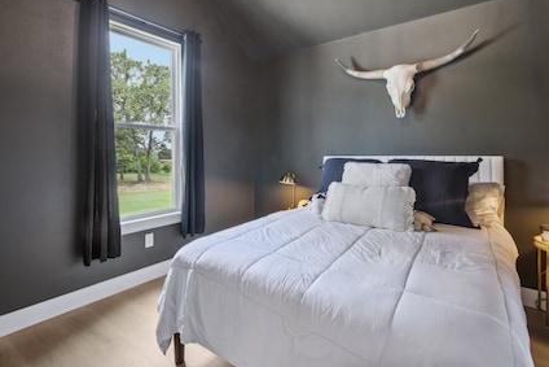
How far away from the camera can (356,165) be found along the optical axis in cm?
242

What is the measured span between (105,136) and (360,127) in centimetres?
236

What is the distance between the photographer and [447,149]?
2580 millimetres

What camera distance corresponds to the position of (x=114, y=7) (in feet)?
7.39

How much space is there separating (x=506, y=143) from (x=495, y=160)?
0.57ft

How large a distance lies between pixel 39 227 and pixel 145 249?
2.85 feet

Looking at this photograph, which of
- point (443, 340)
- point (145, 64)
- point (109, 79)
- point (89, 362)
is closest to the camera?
point (443, 340)

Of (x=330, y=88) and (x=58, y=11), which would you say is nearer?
(x=58, y=11)

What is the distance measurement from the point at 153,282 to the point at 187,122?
153 centimetres

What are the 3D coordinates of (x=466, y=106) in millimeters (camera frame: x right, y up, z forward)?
(1632, 667, 2459)

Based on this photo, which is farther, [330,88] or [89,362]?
[330,88]

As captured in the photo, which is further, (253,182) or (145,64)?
(253,182)

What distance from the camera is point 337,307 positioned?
3.52 feet

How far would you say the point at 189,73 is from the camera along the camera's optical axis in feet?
9.25

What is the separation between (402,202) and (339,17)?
197cm

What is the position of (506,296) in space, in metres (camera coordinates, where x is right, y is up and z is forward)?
(0.84, -0.40, 1.12)

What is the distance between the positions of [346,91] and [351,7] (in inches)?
31.8

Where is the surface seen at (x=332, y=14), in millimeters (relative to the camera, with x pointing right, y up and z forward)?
(574, 1702, 2777)

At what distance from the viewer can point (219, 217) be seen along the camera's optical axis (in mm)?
3421

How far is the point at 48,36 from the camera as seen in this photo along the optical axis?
6.39 ft

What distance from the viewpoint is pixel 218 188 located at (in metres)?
3.37

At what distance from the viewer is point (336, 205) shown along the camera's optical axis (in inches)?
83.8

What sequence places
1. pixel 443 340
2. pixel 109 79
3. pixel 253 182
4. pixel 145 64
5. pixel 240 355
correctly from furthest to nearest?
1. pixel 253 182
2. pixel 145 64
3. pixel 109 79
4. pixel 240 355
5. pixel 443 340
